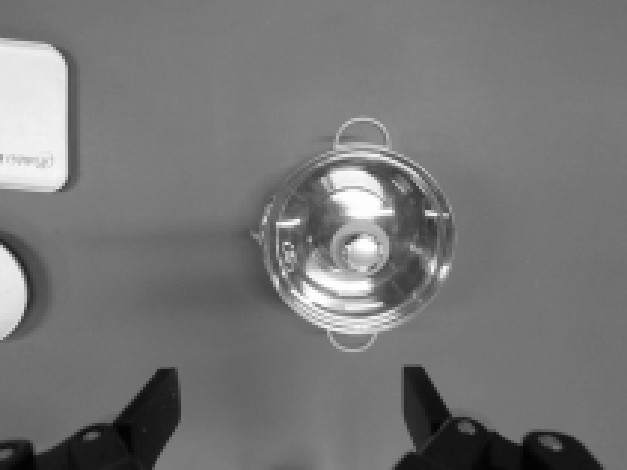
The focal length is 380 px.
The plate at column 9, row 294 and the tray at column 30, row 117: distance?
Close to 289 mm.
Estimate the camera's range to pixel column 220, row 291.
627 mm from the camera.
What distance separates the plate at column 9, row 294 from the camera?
The camera is 621 mm from the plate at column 9, row 294.
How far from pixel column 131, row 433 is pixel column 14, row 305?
It's about 678 mm.
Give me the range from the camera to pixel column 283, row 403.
Pixel column 283, row 403 sits about 659 mm away.
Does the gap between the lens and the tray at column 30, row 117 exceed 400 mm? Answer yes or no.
Yes.
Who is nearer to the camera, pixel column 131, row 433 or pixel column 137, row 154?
Pixel column 131, row 433 is nearer.
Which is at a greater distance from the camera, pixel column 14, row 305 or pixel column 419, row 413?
Farther: pixel column 14, row 305
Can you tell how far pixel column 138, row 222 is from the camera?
That's 610 mm.
